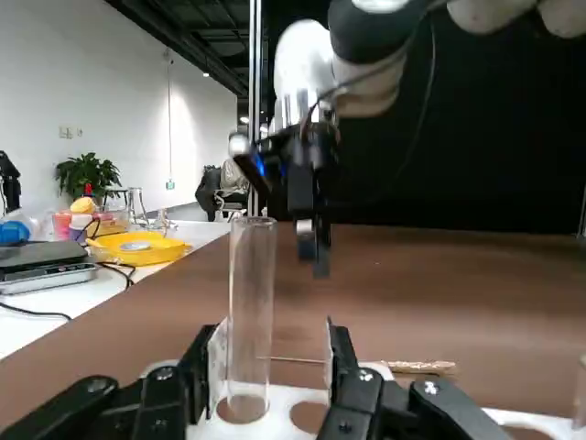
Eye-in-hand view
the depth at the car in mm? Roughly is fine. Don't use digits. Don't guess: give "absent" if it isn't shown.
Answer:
absent
